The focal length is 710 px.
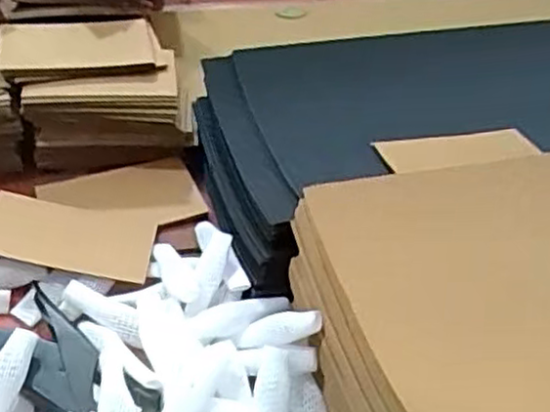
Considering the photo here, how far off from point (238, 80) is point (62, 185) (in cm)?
19.0

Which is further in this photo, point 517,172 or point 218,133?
point 218,133

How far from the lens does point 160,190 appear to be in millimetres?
668

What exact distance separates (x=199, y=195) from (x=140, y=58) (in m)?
0.142

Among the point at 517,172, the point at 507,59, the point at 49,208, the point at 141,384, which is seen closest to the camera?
the point at 141,384

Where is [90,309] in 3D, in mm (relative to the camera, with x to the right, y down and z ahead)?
(-145, 81, 546)

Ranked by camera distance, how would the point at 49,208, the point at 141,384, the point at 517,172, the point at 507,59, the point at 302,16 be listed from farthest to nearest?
the point at 302,16, the point at 507,59, the point at 49,208, the point at 517,172, the point at 141,384

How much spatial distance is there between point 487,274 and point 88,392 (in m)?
0.314

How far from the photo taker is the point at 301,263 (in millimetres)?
540

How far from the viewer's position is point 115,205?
64.2 cm

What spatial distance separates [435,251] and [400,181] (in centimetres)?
6.6

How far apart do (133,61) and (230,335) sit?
0.280 m

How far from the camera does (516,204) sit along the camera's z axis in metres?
0.555

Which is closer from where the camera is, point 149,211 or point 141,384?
point 141,384

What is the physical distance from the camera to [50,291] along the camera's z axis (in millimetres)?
550

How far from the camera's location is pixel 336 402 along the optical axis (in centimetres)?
50.5

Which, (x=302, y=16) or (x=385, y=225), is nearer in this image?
(x=385, y=225)

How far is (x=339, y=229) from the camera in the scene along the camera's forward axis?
52.3 cm

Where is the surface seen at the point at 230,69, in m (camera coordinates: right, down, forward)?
(-0.043, -0.128, 0.668)

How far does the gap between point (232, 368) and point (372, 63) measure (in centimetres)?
35.2

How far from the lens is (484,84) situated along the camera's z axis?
75.7 cm

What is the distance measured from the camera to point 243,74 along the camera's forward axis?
2.187ft

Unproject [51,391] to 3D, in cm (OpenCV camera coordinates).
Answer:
(-15.7, 13.1, 48.7)
